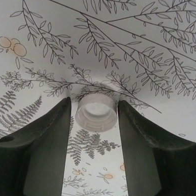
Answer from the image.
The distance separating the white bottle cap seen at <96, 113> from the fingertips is 1.1 centimetres.
